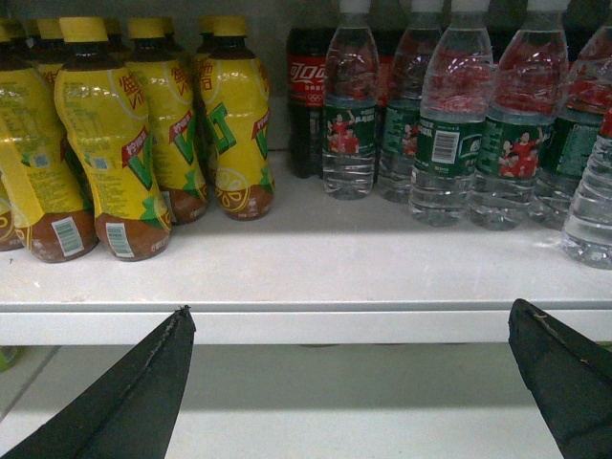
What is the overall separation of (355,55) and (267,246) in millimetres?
220

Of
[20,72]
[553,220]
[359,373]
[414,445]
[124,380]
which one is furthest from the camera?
[359,373]

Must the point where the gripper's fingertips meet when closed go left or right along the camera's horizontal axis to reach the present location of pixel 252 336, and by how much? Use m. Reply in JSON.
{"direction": "left", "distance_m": 0.059}

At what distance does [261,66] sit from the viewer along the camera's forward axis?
0.369 m

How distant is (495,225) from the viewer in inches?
16.20

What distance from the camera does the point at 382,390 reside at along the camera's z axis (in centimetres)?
53.6

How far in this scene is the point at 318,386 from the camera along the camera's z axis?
0.541 metres

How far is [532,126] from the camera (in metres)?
0.352

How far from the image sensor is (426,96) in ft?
1.218

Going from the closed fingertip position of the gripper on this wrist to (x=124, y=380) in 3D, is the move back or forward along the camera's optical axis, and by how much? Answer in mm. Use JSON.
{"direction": "back", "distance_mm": 28}

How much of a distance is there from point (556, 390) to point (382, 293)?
243 millimetres

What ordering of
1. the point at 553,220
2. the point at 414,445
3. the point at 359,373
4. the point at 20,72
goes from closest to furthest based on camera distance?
1. the point at 20,72
2. the point at 553,220
3. the point at 414,445
4. the point at 359,373

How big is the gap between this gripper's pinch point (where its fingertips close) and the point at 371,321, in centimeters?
22.1

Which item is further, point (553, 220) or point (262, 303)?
point (553, 220)

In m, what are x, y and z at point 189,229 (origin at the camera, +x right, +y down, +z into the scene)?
(-0.135, -0.009, 0.419)

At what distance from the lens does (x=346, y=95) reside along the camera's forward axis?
1.367 ft

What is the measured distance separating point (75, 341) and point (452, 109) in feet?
1.274

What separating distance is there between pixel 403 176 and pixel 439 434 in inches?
12.85

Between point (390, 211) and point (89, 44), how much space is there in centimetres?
33.0

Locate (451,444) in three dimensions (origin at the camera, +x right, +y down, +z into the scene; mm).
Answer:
(171, 255, 470)

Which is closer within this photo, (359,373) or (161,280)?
(161,280)

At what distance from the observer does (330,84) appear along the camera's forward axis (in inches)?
16.61

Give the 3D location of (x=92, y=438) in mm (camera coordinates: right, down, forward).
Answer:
(-35, 32, 60)

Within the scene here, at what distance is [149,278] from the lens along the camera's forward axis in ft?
1.125

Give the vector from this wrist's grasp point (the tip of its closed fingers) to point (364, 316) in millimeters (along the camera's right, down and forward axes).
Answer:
(33, 41, 211)

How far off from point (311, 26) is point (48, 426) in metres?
0.546
